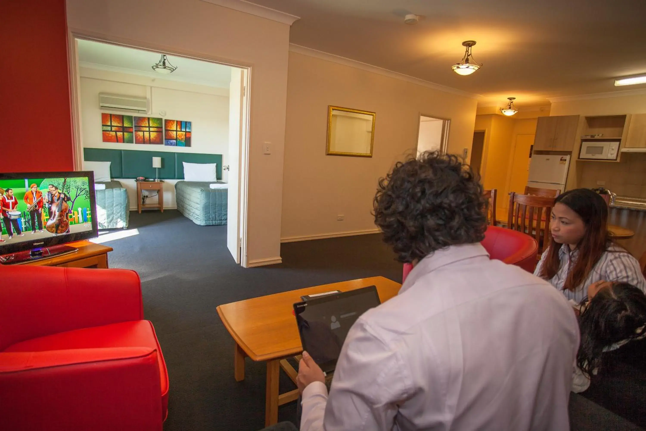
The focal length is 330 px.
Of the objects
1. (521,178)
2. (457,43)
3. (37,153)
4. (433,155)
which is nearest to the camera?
(433,155)

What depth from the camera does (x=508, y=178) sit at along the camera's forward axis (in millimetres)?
8148

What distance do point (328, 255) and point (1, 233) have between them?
9.83 ft

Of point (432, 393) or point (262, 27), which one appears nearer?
point (432, 393)

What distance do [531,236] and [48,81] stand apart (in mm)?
3704

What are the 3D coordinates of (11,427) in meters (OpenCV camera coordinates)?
(-0.90, 0.61, 0.95)

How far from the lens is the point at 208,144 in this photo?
22.8 feet

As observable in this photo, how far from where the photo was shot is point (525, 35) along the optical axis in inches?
132

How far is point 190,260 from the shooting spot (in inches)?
144

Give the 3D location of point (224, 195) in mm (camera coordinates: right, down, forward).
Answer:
(-1612, -321, 5367)

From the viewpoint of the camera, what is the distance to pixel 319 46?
4129 mm

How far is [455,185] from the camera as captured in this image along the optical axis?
2.26 feet

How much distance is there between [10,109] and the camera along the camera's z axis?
213 centimetres

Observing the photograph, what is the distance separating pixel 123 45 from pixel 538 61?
14.9 feet

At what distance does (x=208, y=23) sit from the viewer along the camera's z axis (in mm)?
2902

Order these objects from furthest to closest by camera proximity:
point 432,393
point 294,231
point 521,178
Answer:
point 521,178 > point 294,231 > point 432,393

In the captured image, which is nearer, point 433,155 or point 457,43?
point 433,155

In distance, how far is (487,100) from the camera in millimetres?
6406

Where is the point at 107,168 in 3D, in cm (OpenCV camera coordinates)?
(-387, -84, 591)

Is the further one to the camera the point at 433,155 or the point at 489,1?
the point at 489,1

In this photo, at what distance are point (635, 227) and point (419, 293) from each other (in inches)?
170

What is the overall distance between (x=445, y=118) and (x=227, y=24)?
13.7ft

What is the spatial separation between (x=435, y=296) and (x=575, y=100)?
7159 mm
